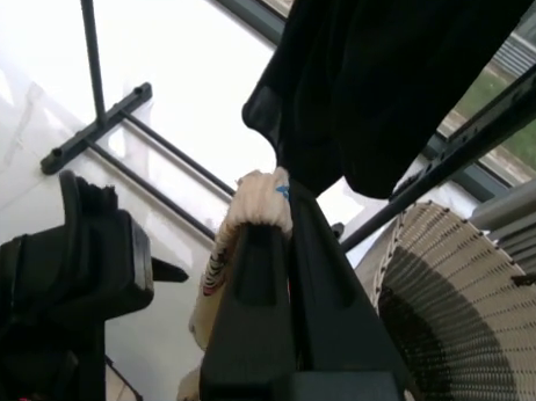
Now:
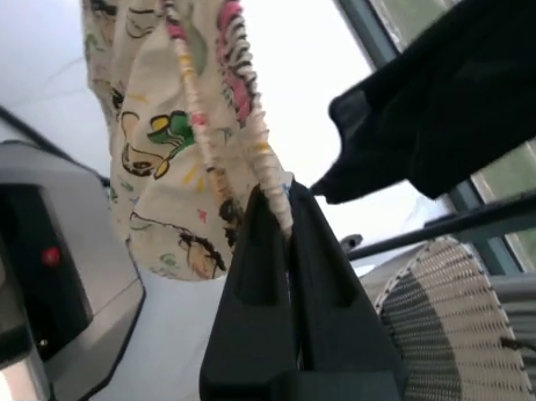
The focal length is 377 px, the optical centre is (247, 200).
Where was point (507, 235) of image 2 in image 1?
[482, 159]
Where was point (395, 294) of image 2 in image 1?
[392, 273]
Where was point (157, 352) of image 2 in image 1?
out of view
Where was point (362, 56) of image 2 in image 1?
[270, 51]
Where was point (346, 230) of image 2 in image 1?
hidden
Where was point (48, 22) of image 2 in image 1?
out of view
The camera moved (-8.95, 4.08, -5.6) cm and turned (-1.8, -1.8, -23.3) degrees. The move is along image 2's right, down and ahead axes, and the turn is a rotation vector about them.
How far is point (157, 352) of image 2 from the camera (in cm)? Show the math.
Same point in image 1: out of view, so can't triangulate
Depth by eye ≈ 79.7 cm
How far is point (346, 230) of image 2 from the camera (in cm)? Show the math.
Same point in image 1: hidden, so can't triangulate
Depth by eye ≈ 117.3 cm
